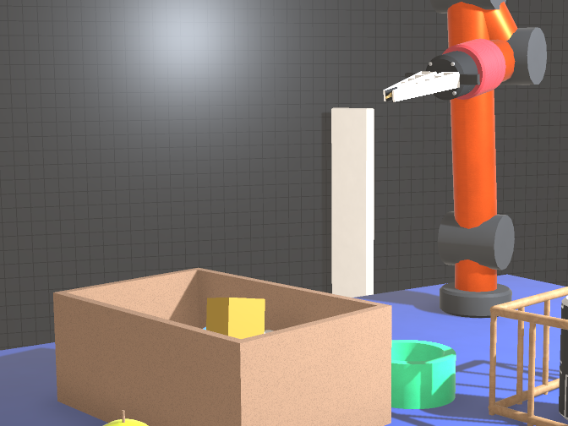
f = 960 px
1. Can you tell me whether the block at (236, 316) or the point at (490, 88) is closer to the camera? Answer in JSON.
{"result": "block at (236, 316)"}
2. Where along the depth axis is the point at (275, 379), counting from the camera? (in m) Answer in JSON.
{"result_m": 0.838}
3. How much distance separates the camera from the point at (220, 277)? (in m) Answer in JSON.
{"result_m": 1.113}
4. What distance is the point at (543, 323) from the camera at? (in m) Answer in JSON.
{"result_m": 0.922}
5. Camera distance of the point at (24, 349)? (in m) Answer in JSON.
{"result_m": 1.243}
